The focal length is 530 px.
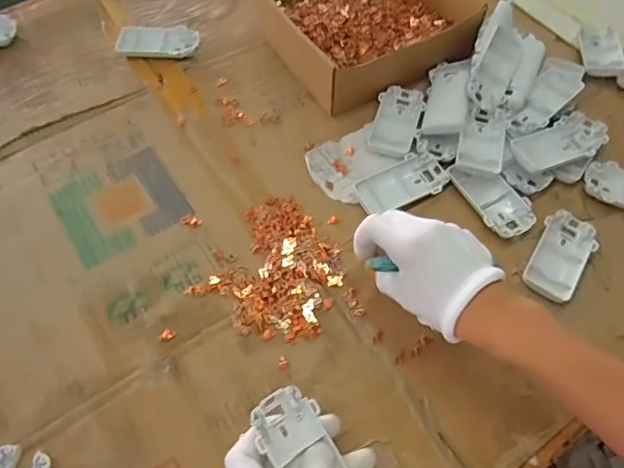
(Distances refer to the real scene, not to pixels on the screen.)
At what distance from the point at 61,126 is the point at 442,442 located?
49.2cm

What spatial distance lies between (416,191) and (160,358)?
0.29 metres

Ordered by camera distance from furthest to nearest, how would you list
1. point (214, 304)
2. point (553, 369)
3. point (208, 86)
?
point (208, 86)
point (214, 304)
point (553, 369)

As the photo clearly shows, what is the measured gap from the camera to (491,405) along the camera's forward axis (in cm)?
43.1

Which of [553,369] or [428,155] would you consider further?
[428,155]

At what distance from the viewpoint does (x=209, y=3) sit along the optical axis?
2.231ft

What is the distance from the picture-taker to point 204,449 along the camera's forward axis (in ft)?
1.34

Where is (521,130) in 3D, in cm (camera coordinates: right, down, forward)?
(22.2, -11.0, 55.9)

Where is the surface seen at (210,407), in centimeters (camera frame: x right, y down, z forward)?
(-8.1, 14.0, 42.4)

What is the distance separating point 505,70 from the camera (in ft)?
1.87

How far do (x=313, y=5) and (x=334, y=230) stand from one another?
0.906 feet

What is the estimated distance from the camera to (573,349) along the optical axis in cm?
35.5

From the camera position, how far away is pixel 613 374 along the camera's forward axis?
0.35m

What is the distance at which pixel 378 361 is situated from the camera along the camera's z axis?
0.45 metres

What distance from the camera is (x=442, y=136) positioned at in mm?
561

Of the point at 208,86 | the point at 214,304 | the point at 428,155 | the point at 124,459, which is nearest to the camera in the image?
the point at 124,459

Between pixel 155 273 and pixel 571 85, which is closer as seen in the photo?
pixel 155 273

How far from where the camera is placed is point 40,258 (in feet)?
1.58

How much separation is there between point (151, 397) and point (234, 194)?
203 mm

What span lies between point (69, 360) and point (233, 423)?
5.74 inches

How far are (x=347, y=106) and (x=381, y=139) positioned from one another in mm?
56

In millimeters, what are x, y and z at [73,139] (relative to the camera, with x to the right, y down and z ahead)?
(-252, -100, 559)
